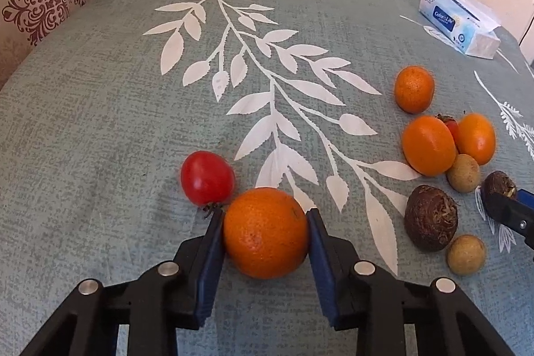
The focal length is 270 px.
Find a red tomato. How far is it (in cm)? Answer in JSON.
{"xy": [205, 175], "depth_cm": 12.6}
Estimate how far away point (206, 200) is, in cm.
12.8
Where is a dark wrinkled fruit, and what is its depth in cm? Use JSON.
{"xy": [430, 213], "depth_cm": 13.2}
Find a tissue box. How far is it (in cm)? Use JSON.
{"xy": [463, 26], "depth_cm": 28.3}
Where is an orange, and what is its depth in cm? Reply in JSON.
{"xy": [265, 223], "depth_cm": 9.8}
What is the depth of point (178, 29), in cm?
21.9
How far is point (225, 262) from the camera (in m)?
0.12
